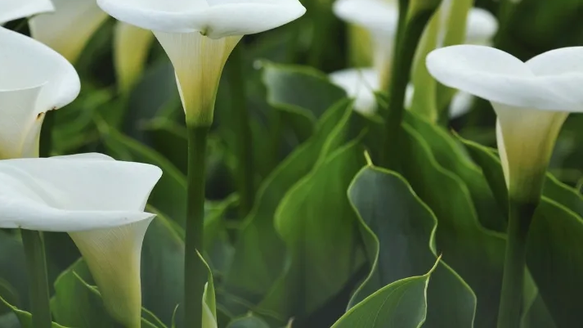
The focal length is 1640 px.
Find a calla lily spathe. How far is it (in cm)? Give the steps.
Pixel: (199, 29)
Opposite edges: (100, 6), (302, 14)
Span in the image = sqrt((302 - 100)**2 + (14 - 6)**2) = 202 px
True span ~ 10.9 cm
Depth = focal length * true span / span in the image = 1640 * 10.9 / 202 = 88.5 cm
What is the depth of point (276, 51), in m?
1.322
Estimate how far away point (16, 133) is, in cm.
86.9
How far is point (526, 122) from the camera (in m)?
0.861
